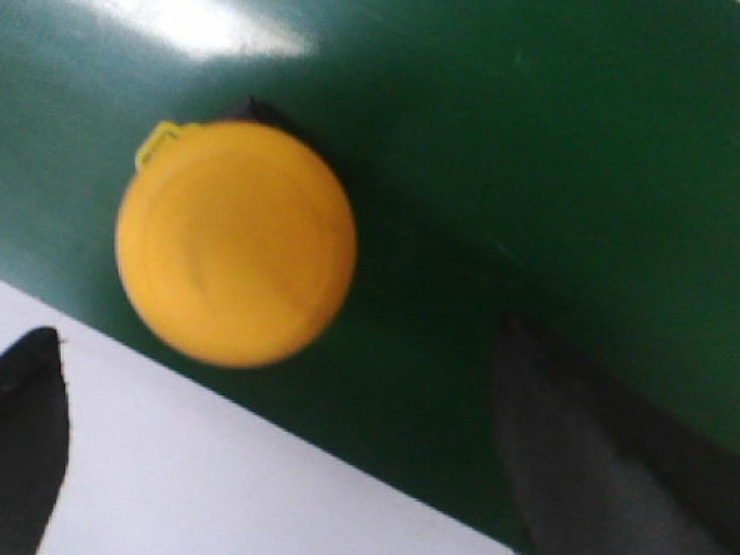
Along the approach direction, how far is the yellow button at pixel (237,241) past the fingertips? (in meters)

0.016 m

